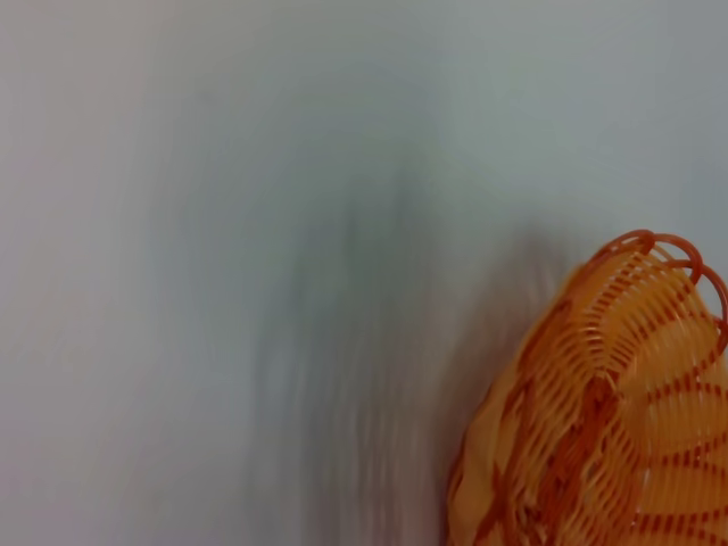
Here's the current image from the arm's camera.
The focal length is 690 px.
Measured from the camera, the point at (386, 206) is 9 in away.
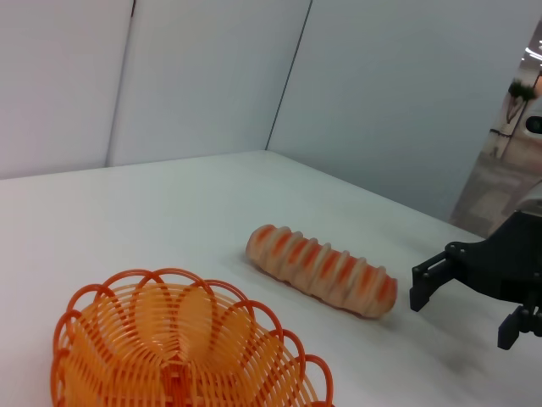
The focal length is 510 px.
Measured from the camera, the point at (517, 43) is 30 in away.
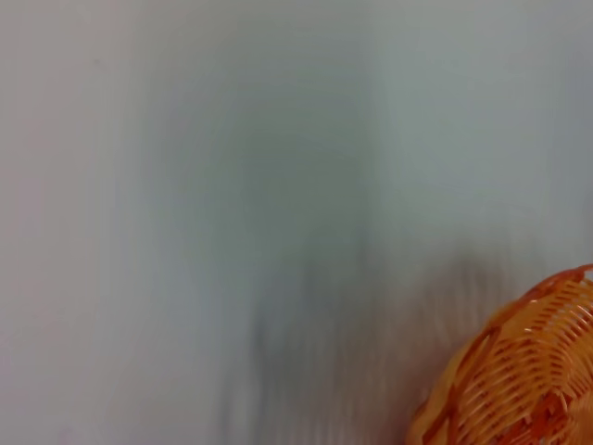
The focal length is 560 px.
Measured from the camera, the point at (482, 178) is 11 in away.
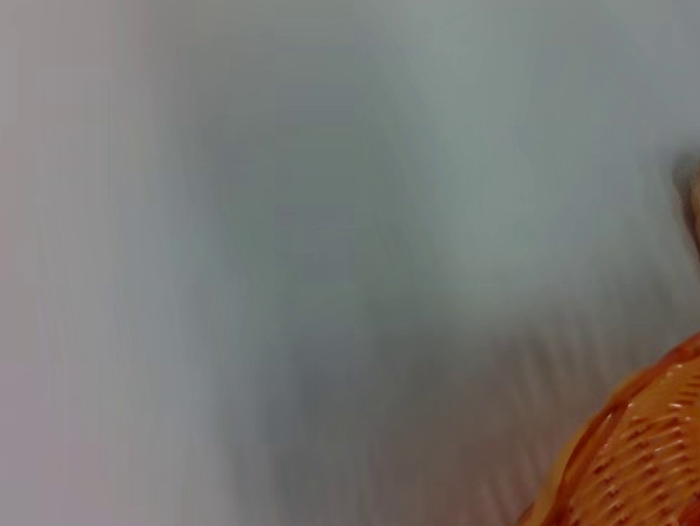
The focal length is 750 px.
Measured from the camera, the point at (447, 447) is 9 in away.
